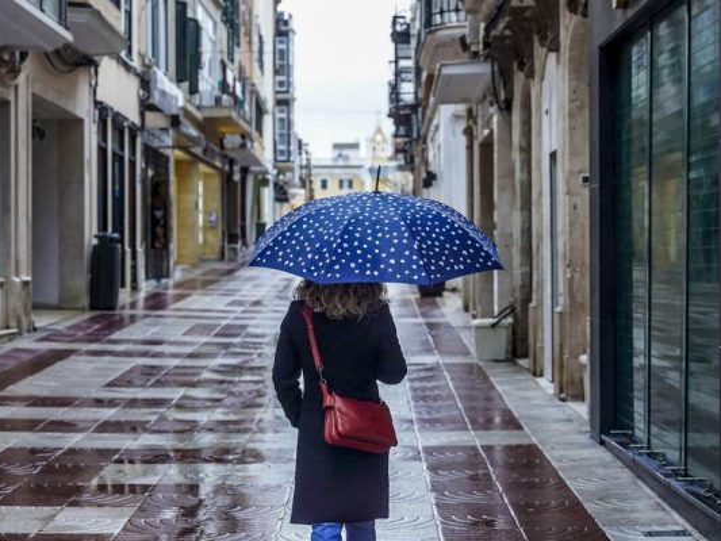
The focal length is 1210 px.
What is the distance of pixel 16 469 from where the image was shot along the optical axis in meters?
7.75

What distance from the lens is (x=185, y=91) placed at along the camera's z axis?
3140 cm

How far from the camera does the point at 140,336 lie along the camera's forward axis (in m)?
16.6

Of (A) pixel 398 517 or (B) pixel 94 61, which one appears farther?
(B) pixel 94 61

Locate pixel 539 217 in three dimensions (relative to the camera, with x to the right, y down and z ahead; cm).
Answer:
(184, -55, 1253)

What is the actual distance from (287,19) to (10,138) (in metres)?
55.1

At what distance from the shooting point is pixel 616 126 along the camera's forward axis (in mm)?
8718

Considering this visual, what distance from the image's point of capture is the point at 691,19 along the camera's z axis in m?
6.87

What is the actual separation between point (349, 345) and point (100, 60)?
58.5ft

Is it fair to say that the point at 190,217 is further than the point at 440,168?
Yes

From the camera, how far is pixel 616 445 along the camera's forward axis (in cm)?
819

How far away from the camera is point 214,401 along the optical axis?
10.8 m

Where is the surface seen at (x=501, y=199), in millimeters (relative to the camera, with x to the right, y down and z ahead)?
(1901, -960, 16439)

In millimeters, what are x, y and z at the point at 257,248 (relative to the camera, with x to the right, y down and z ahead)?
(-403, -88, 4756)

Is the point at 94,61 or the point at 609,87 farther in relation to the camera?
the point at 94,61

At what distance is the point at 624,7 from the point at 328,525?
4.81 m

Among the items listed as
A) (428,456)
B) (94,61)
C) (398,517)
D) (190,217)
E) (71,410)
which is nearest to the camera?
(398,517)

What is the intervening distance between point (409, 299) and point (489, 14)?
12.3 meters

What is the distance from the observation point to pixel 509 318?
1526cm

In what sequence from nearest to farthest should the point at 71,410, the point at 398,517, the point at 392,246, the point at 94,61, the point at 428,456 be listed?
the point at 392,246 → the point at 398,517 → the point at 428,456 → the point at 71,410 → the point at 94,61

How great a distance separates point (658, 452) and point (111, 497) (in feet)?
10.9

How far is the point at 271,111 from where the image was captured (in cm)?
6293

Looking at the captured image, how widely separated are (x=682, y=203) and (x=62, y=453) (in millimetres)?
4432
